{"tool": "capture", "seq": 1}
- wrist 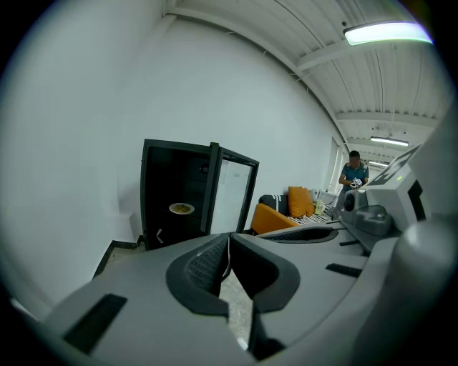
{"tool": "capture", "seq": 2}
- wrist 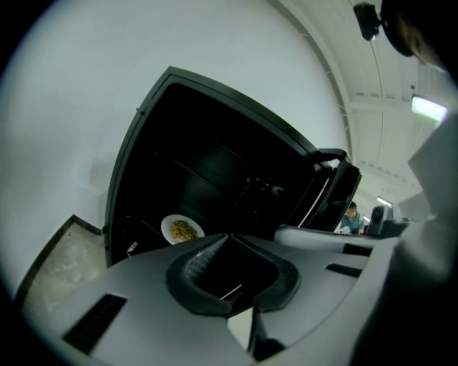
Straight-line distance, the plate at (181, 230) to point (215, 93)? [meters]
0.38 m
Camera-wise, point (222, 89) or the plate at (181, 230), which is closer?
point (222, 89)
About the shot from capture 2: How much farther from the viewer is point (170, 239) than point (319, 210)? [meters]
0.13 m
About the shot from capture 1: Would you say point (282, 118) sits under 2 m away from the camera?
yes
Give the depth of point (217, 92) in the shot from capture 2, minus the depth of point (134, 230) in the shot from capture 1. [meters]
-0.67 m
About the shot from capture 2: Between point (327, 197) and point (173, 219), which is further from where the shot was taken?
point (173, 219)
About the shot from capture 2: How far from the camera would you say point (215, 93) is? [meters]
0.15 m
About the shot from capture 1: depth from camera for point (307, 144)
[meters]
1.72 m
